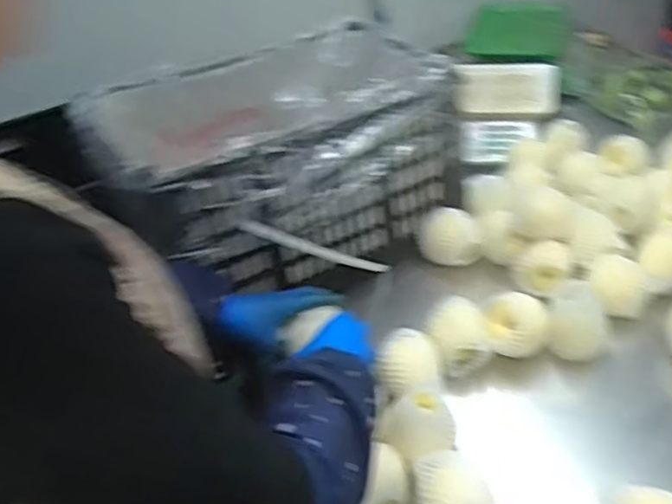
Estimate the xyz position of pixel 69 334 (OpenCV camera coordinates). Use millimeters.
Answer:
(-153, 49, 433)

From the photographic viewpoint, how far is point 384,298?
1112mm

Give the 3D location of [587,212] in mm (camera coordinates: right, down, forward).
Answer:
(361, -57, 916)

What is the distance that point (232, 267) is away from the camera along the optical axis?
97.7 centimetres

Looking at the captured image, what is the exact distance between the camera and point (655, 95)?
1.248 metres

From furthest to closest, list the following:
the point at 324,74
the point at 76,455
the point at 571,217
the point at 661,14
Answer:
the point at 661,14, the point at 324,74, the point at 571,217, the point at 76,455

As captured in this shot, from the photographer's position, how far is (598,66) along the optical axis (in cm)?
151.1

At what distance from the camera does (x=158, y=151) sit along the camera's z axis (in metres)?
1.152

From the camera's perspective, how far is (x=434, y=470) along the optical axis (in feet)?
2.392

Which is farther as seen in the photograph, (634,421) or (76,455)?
(634,421)

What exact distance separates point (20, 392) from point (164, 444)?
5.02 inches

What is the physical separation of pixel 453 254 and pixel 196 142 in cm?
47.8

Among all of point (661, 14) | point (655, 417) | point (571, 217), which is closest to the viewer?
point (655, 417)

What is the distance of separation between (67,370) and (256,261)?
1.847ft

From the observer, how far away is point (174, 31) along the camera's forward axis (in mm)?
1419

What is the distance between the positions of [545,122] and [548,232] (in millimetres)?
340

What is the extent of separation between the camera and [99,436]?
0.472 meters

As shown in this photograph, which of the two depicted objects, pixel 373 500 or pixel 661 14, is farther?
pixel 661 14

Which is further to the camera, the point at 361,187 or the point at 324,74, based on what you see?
the point at 324,74

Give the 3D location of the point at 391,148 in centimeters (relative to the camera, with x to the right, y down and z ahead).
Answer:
(8.9, -15.3, 99.6)

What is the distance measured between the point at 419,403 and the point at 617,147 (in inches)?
24.12

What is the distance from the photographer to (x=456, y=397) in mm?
877

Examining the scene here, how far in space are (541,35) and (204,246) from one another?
0.982m
